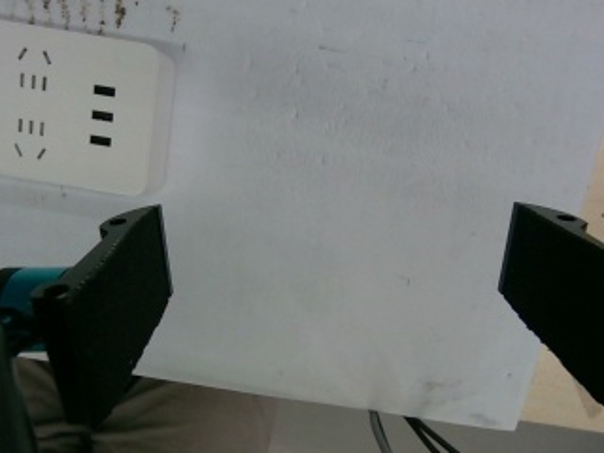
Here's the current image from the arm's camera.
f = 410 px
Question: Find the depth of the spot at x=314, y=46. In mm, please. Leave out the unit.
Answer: 251

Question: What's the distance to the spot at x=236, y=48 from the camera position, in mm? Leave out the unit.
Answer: 251

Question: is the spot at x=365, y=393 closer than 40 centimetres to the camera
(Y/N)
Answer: Y.

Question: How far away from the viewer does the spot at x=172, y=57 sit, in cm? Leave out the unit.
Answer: 25.1

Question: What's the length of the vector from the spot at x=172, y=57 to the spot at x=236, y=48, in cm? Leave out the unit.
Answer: 4.0

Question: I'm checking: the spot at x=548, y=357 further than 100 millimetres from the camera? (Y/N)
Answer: Y.

